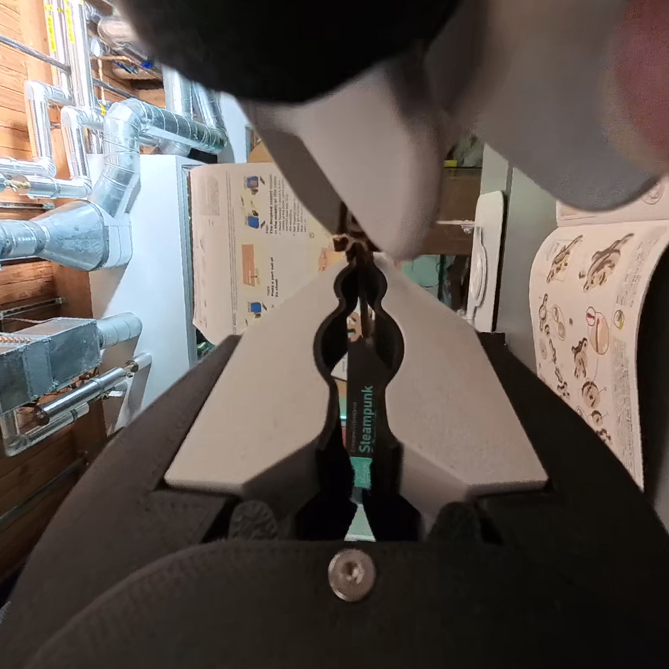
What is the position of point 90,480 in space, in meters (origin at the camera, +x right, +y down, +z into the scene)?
(-0.039, 0.023, 0.072)

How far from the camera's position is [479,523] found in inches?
2.39

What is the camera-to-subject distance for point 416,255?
0.06 meters

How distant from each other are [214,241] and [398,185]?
0.61m

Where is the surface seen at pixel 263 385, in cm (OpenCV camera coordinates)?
(-1.4, 1.0, 8.5)

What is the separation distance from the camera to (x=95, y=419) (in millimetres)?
3570

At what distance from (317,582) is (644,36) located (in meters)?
0.07

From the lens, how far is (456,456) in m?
0.07

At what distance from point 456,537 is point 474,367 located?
0.04 m

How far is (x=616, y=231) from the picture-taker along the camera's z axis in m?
0.20

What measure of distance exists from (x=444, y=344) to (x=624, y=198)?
0.05 metres

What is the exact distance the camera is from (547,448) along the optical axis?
69 mm

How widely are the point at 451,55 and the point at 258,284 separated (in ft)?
1.75

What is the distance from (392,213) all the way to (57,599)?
0.216ft

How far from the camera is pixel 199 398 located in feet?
0.27

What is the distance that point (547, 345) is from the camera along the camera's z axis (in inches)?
10.96

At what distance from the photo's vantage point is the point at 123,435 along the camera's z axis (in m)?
0.08

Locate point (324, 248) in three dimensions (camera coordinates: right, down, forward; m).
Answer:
(-0.011, -0.116, 0.518)
